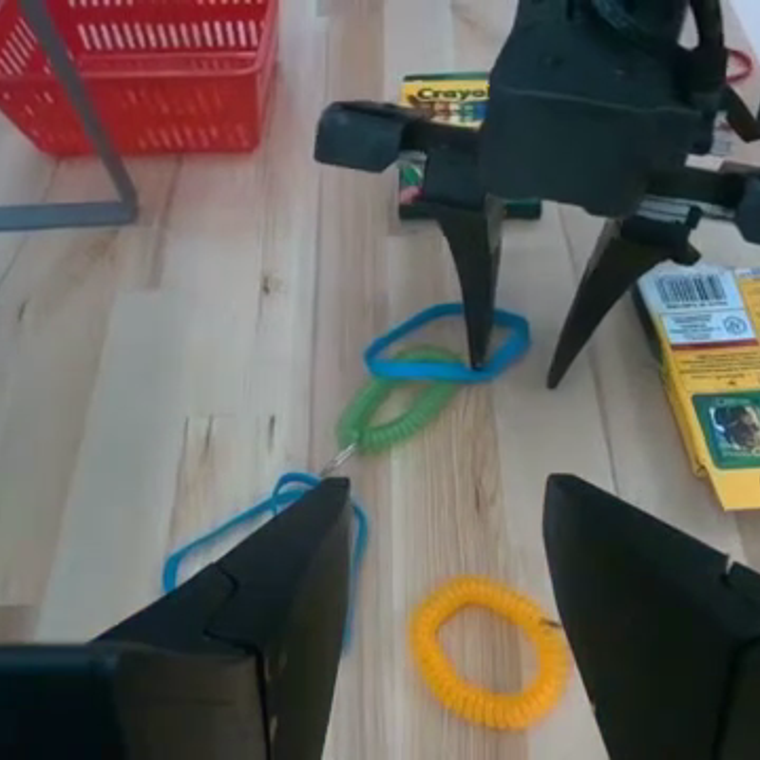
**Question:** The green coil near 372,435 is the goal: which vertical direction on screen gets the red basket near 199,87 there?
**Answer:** Down

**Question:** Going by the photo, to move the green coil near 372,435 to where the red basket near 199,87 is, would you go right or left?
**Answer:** Left

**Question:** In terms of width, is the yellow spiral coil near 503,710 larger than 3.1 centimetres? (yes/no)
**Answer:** Yes

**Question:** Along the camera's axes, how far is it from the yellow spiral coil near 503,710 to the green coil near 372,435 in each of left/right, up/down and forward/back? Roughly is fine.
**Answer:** 5 centimetres to the left / 9 centimetres up / 6 centimetres forward

